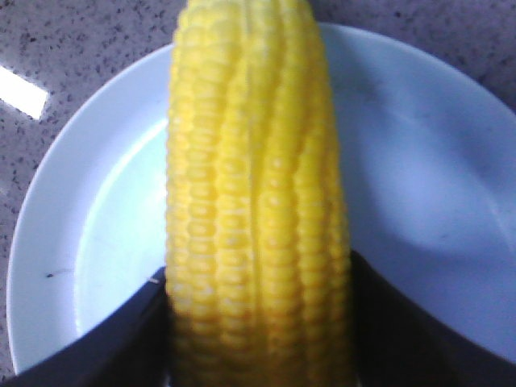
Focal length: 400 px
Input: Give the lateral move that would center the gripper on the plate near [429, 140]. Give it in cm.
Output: Right 5.0 cm.
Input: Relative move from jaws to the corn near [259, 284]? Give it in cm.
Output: Left 0.2 cm, then up 2.1 cm, then back 2.6 cm.
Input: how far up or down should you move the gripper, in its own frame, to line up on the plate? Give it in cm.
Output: Up 4.1 cm.
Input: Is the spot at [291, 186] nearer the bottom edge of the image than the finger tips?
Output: No.
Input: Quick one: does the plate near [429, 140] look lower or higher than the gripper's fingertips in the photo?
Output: Higher.
